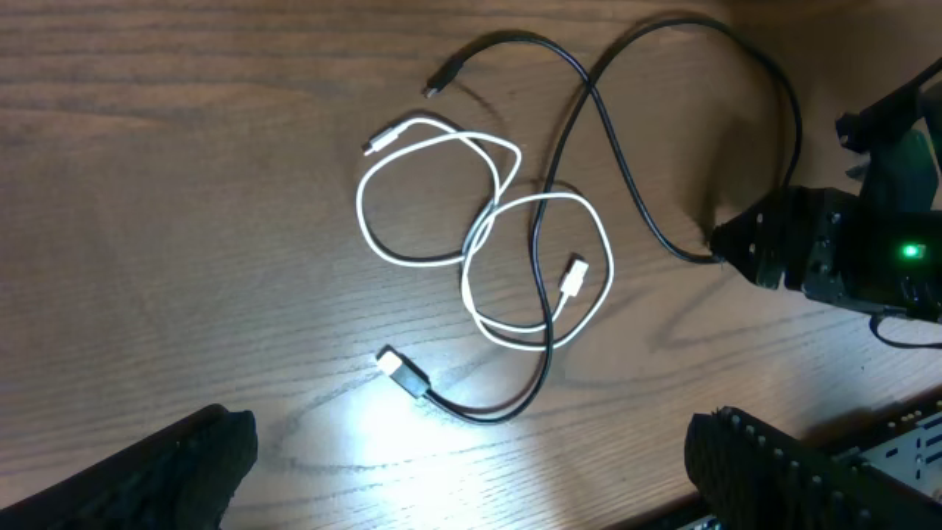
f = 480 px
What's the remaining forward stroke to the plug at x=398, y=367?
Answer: 192 millimetres.
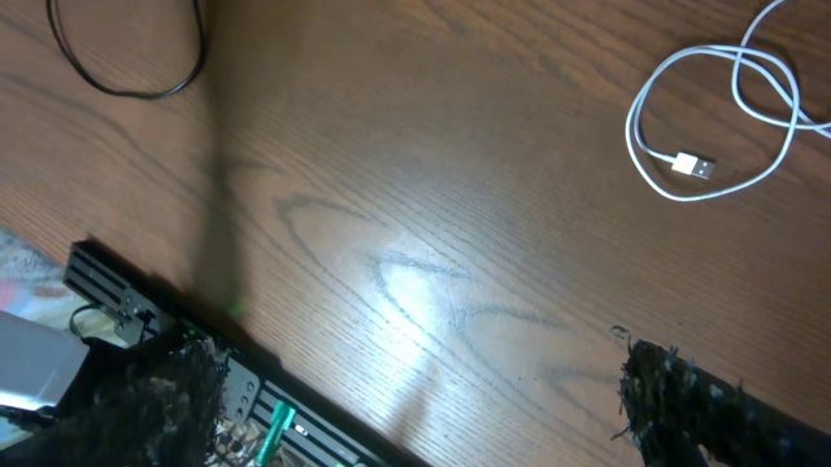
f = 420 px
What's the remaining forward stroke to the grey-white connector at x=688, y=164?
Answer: 237 millimetres.
